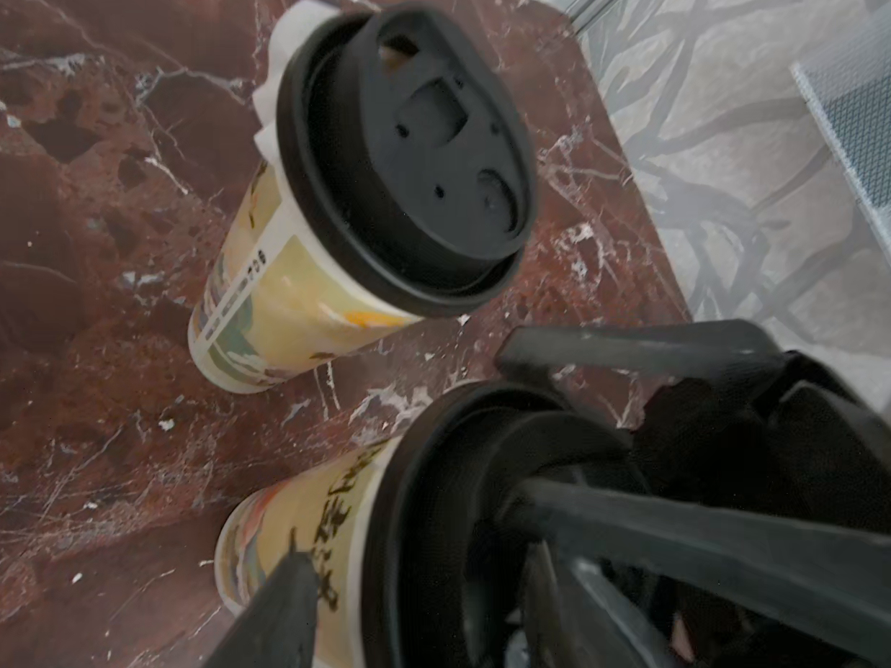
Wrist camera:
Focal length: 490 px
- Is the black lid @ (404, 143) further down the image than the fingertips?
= No
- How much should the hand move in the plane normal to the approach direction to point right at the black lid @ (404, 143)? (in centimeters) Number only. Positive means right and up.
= -0.4, 6.6
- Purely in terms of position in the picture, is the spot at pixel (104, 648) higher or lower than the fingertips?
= Lower
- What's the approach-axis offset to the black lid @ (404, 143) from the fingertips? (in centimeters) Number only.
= 6.5
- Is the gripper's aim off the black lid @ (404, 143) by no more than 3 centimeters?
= No
